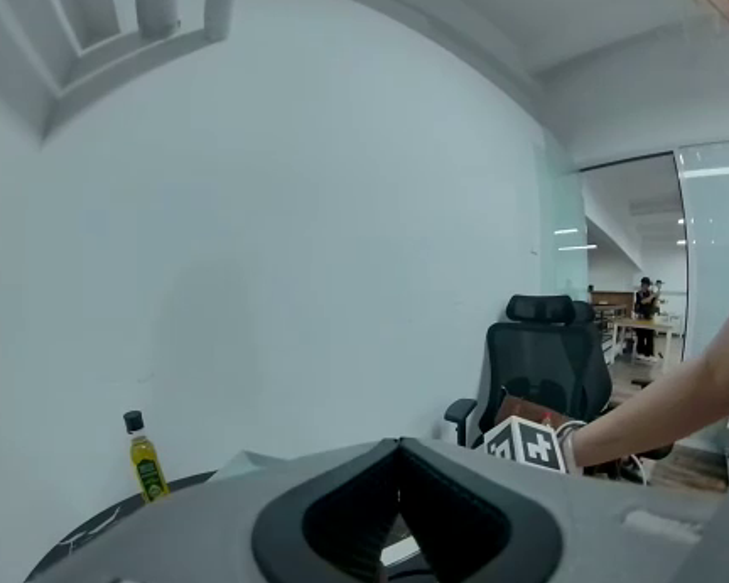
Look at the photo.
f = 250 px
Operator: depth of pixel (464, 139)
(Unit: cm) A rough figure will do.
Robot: Around 117 centimeters
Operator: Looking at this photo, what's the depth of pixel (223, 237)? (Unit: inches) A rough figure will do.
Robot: Around 28 inches
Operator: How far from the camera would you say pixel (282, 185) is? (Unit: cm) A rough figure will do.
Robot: Around 79 centimeters
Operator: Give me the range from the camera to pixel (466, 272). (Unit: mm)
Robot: Around 1151 millimeters
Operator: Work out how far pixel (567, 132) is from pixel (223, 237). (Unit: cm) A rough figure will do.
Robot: Around 311 centimeters
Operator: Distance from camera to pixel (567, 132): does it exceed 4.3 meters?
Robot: Nope
